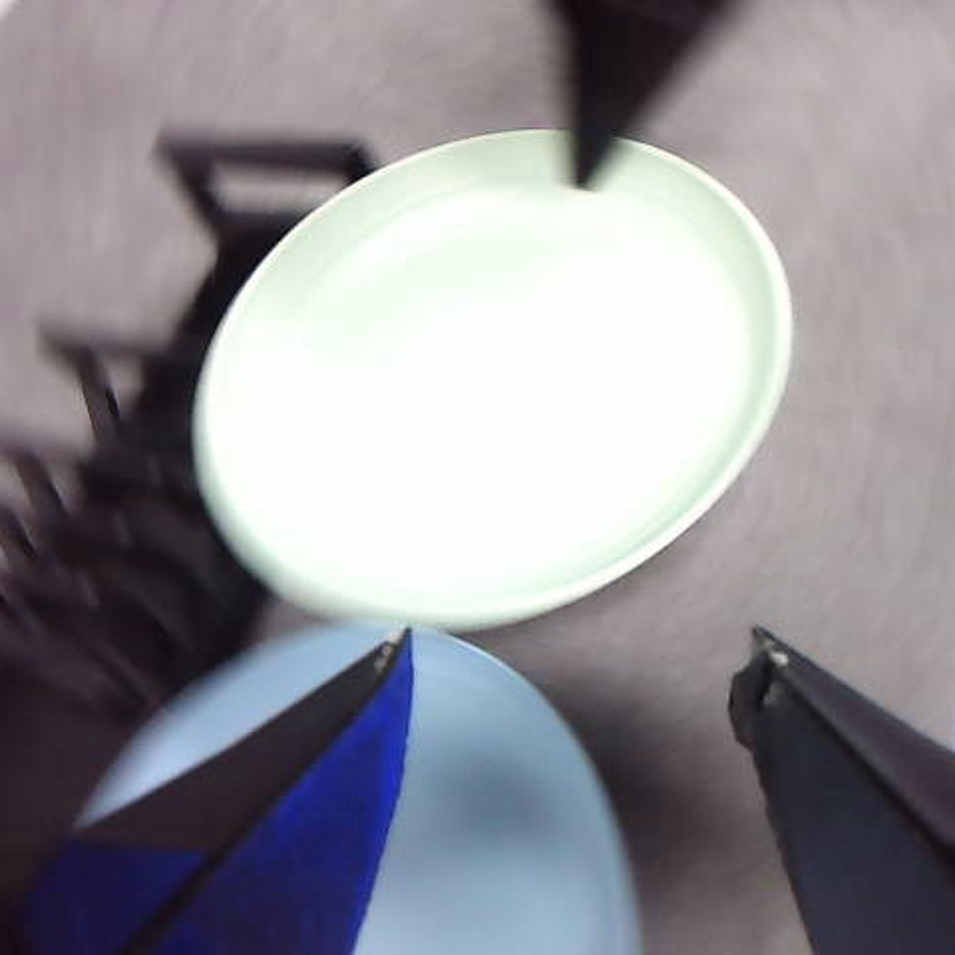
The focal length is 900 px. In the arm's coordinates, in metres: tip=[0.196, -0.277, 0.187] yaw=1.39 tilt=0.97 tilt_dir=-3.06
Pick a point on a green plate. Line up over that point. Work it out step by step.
Green plate: at (492, 377)
Where the gripper would land: (797, 858)
Error right in the picture ≈ -0.082 m
Error up in the picture ≈ 0.167 m
Picture right, in the arm's axes = (cos(yaw), sin(yaw)) = (cos(1.39), sin(1.39)) = (0.180, 0.984)
Picture up, in the arm's axes = (-sin(yaw), cos(yaw)) = (-0.984, 0.180)
Move = error right × picture right + error up × picture up = -0.082 × (0.180, 0.984) + 0.167 × (-0.984, 0.180) = (-0.179, -0.051) m
Target = tip + move = (0.196, -0.277) + (-0.179, -0.051) = (0.017, -0.328) m
Distance to move = √((-0.179)² + (-0.051)²) = 0.186 m
Lined up before the move (within 0.02 m)? 0.186 ≥ 0.02, so no
